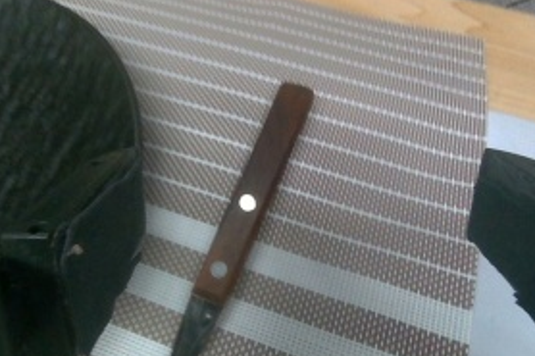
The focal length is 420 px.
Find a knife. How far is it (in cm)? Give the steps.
Location: (254, 189)
Edge pixels: (220, 227), (253, 241)
Size in the image = √((253 - 220)² + (241 - 227)²) = 36 px
True size ≈ 1.4 cm
Distance from the camera = focal length × true size / size in the image = 420 × 1.4 / 36 = 16.3 cm
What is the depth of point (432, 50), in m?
0.222
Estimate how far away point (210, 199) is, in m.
0.170
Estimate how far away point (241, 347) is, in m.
0.143
